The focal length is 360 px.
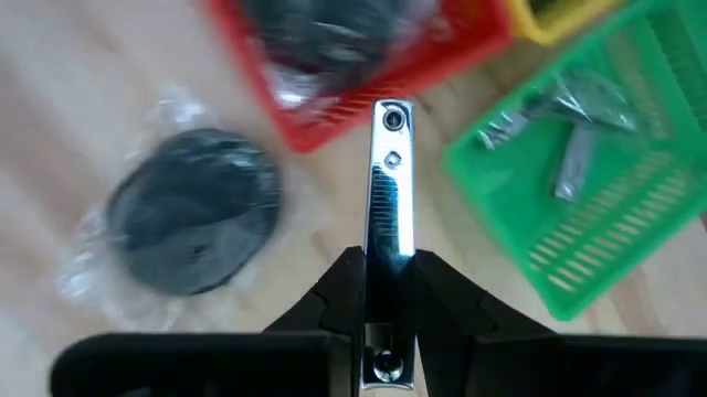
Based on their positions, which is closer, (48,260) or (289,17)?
(289,17)

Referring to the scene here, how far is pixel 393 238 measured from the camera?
100 millimetres

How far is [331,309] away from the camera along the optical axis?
67mm

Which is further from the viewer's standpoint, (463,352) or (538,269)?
(538,269)

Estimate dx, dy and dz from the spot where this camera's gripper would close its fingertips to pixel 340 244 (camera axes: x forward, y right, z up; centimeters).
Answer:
(11.0, -2.0, -0.8)

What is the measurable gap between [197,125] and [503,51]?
186mm

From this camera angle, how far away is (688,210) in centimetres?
19.4

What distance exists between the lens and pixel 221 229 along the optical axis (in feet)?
0.64

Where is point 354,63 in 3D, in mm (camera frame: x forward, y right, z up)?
(181, -1, 69)

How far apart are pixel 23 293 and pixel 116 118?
0.11 meters

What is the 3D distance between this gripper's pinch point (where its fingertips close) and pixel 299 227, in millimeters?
112

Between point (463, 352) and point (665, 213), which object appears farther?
point (665, 213)

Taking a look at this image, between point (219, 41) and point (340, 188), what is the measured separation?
4.11 inches

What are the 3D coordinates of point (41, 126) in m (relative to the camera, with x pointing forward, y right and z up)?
(0.183, -0.162, 0.038)

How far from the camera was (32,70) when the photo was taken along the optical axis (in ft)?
0.59

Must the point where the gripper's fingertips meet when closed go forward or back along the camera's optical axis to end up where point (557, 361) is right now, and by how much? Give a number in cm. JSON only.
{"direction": "back", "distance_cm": 7.1}

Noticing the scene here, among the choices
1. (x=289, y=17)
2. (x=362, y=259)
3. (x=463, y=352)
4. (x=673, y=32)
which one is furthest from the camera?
(x=673, y=32)

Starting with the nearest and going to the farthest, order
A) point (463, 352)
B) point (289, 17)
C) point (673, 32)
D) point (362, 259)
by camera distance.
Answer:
1. point (463, 352)
2. point (362, 259)
3. point (289, 17)
4. point (673, 32)

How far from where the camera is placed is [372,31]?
17.8 centimetres

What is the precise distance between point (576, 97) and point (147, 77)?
0.825 feet

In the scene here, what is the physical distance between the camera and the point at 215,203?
0.19 metres

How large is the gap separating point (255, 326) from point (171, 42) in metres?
0.17

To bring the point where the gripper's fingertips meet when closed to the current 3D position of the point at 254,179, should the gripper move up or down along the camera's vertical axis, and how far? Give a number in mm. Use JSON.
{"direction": "up", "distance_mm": 30}

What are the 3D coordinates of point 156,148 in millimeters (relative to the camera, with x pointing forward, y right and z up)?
(194, -109, 28)

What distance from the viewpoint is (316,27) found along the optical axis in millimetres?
174

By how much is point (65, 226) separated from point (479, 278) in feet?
0.81

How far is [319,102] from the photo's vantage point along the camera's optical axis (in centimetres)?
19.2
